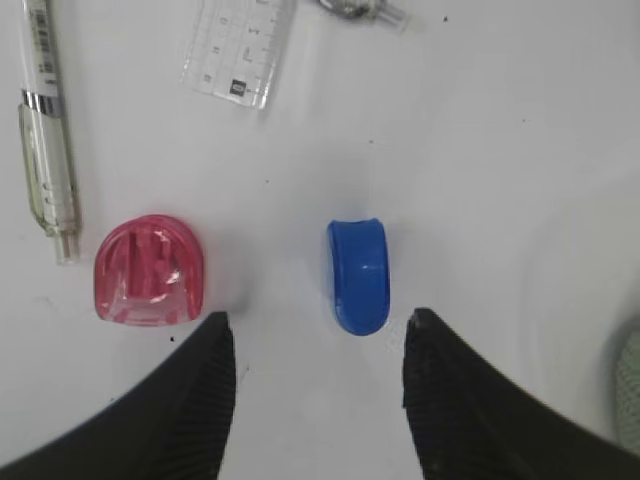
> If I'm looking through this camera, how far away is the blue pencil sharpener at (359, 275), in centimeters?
16 centimeters.
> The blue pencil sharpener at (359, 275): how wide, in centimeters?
My estimate is 2 centimeters.
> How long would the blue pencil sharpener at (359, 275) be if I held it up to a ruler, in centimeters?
It's about 4 centimeters long.
